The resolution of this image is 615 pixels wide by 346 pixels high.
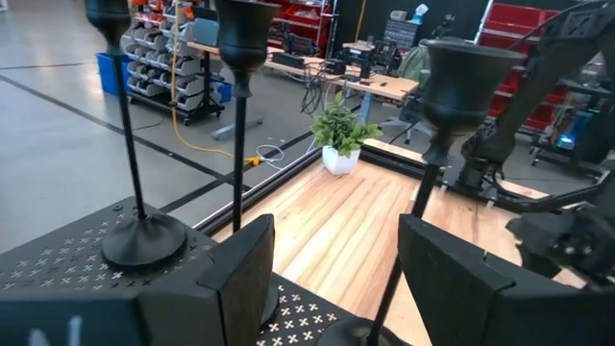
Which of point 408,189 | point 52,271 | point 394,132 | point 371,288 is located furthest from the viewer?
point 394,132

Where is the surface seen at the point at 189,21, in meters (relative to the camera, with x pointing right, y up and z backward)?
(-0.967, 1.238, -2.481)

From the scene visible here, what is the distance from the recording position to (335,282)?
0.454m

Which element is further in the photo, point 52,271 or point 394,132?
point 394,132

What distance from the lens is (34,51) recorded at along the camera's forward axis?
410.3 centimetres

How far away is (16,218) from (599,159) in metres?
4.705

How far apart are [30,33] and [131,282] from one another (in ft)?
21.810

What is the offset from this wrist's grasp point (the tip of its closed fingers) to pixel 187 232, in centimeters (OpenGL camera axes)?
(-12.9, -3.6, -19.2)

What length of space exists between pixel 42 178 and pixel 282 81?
3657mm

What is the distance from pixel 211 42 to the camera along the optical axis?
97.83 inches

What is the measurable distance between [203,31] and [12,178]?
162.9 centimetres

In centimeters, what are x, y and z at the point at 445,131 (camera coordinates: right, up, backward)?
(5.1, 1.7, -11.8)

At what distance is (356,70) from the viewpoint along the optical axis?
228.2 cm

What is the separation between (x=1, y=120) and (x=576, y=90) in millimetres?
5181

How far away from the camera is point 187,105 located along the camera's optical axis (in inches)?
114.04

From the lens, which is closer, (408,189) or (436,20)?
(408,189)

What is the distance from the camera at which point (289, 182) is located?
0.687 m

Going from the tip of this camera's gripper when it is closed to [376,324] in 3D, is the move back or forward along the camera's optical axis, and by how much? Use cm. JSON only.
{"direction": "forward", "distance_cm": 7.9}

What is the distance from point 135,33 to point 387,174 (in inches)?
119.01

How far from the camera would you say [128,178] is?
2092mm

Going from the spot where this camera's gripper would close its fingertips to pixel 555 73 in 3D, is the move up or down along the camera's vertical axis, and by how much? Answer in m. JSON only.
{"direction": "up", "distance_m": 0.195}

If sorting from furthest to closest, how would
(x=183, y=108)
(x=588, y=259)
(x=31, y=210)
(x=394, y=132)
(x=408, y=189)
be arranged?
(x=394, y=132) > (x=183, y=108) > (x=31, y=210) > (x=408, y=189) > (x=588, y=259)

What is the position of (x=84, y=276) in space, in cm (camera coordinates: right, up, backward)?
(-17.8, -7.9, -24.2)

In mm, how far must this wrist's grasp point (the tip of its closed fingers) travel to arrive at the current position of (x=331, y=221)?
480

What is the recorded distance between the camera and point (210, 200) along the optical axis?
2.017 meters

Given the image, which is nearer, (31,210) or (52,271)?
(52,271)

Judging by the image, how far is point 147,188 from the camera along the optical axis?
2.025 metres
